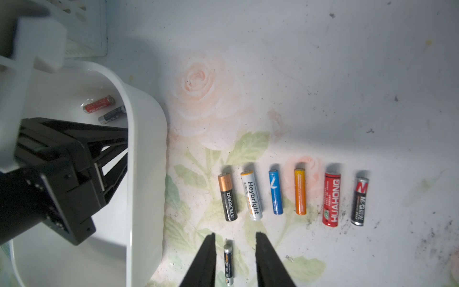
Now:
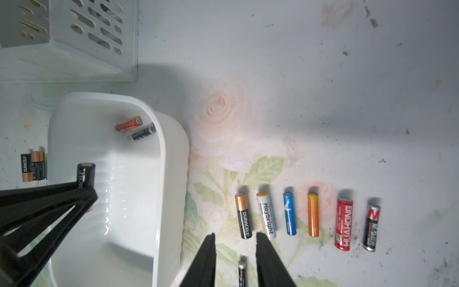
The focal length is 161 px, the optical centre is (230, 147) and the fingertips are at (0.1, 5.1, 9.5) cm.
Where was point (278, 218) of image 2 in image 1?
[264, 197]
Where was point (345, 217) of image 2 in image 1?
[333, 191]
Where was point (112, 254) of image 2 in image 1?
[86, 245]
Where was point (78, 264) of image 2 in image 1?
[45, 259]
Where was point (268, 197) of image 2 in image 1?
[253, 176]
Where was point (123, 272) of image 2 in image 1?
[98, 265]
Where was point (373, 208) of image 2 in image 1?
[361, 180]
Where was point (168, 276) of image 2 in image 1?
[148, 266]
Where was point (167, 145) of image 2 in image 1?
[137, 120]
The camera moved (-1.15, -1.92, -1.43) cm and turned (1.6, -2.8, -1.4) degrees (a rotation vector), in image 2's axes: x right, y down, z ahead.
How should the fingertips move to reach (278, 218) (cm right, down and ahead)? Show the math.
Match in image 1: (264, 197)
Lens distortion: small, but non-square pixels can throw off triangulation
Depth ≈ 18.9 cm
Right of the camera ≈ 5.6 cm
Down from the camera ≈ 7.7 cm
From the fingertips = (right, down, depth) - fingertips = (5.6, 7.7, 18.9) - (0.1, 5.1, 9.5) = (5.5, 2.6, 9.4) cm
Between the fingers? no
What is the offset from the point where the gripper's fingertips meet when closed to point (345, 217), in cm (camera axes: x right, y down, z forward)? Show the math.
Match in image 1: (333, 191)
Lens distortion: small, but non-square pixels can throw off triangulation
Depth ≈ 16.0 cm
Right of the camera ≈ 11.4 cm
Down from the camera ≈ 6.5 cm
From the fingertips = (right, down, depth) - fingertips = (11.4, 6.5, 16.0) - (0.1, 5.1, 9.5) = (11.3, 1.4, 6.5) cm
Between the fingers? no
